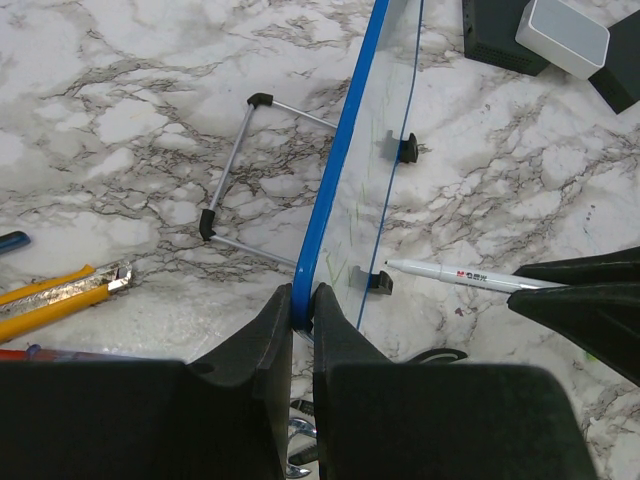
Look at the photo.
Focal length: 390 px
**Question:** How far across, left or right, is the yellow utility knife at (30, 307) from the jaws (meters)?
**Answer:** Left 0.204 meters

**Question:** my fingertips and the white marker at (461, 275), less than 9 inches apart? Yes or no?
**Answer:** Yes

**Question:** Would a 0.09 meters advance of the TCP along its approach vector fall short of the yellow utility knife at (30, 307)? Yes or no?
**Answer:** No

